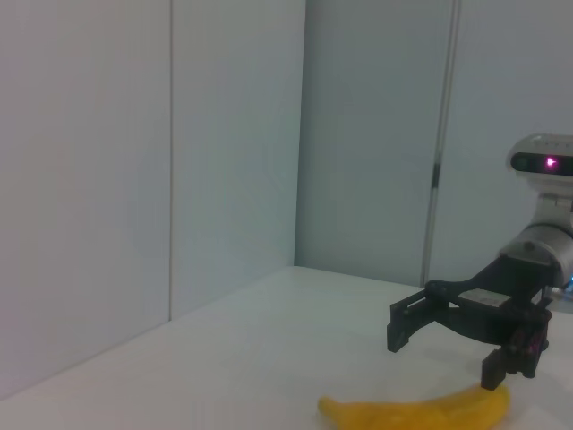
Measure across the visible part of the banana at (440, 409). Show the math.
Physical size ≈ 17.3 cm
Edge pixels: (321, 413), (508, 407)
Size in the image = √((508 − 321)² + (413 − 407)²) = 187 px
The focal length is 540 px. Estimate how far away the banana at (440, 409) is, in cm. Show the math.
Distance = focal length × physical size ÷ size in the image = 540 × 17.3 ÷ 187 = 50.0 cm
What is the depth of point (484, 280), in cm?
48.8
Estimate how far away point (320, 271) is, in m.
1.003
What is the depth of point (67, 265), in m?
0.561
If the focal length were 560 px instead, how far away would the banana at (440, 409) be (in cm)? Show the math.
Distance = focal length × physical size ÷ size in the image = 560 × 17.3 ÷ 187 = 51.8 cm
